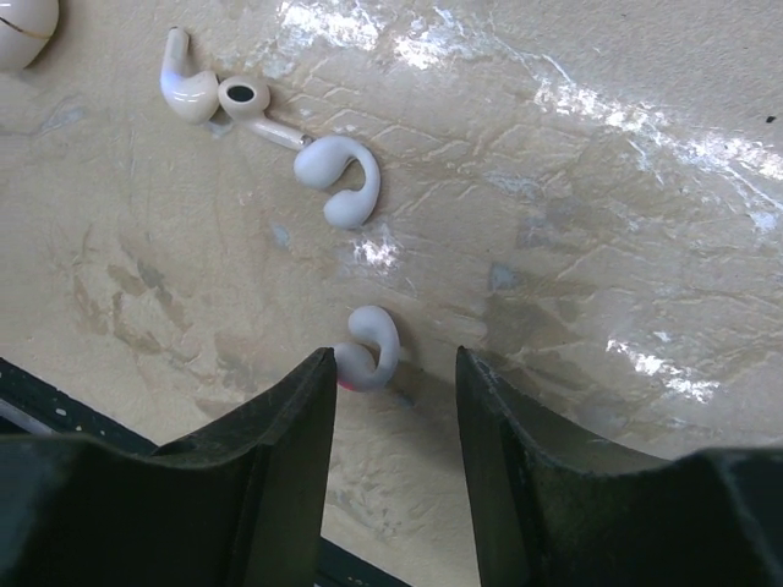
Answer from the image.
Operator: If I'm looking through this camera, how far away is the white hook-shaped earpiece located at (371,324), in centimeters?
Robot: Approximately 15.8 cm.
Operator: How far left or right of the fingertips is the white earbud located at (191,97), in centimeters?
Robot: Approximately 6.4 cm left.
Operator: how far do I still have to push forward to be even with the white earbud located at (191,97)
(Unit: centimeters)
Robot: That'd be 6.2 cm.
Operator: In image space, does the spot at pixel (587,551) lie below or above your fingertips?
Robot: The spot at pixel (587,551) appears below the fingertips in the frame.
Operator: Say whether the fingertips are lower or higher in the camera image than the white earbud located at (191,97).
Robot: In the camera image, the fingertips appear lower than the white earbud located at (191,97).
